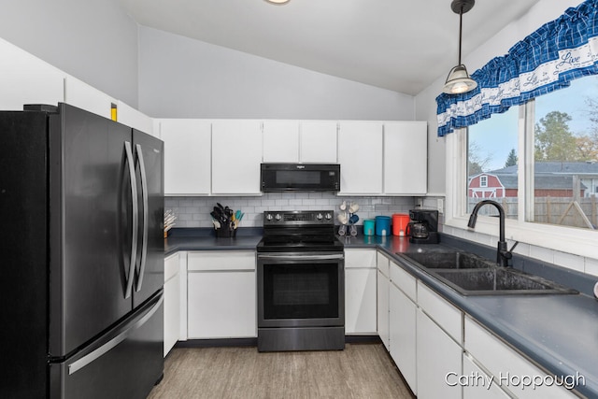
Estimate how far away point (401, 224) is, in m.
3.096
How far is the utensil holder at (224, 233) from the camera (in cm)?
309.2
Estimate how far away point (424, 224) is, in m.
2.727
